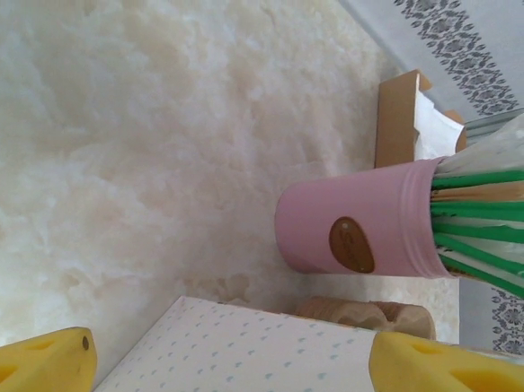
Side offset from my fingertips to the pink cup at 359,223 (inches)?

Right by 4 in.

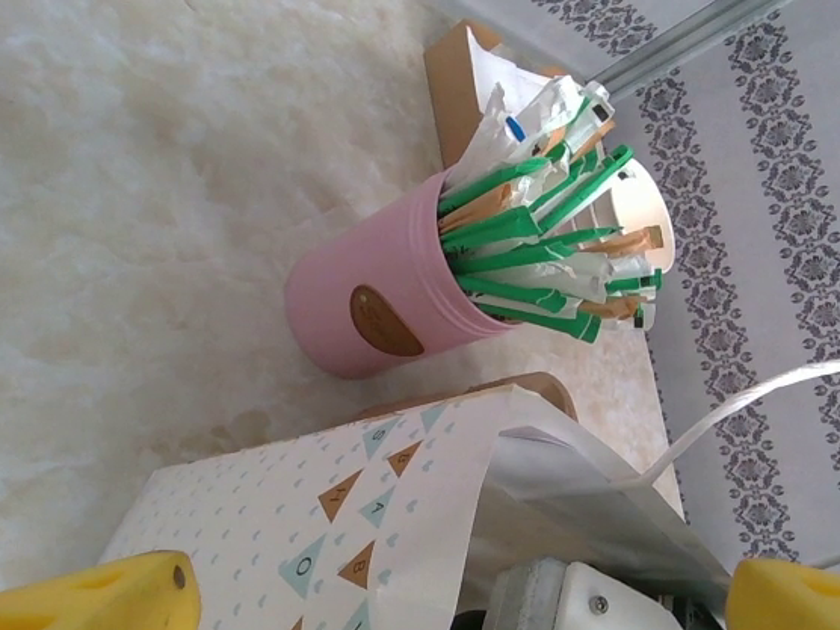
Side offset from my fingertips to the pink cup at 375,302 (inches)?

Left by 2 in.

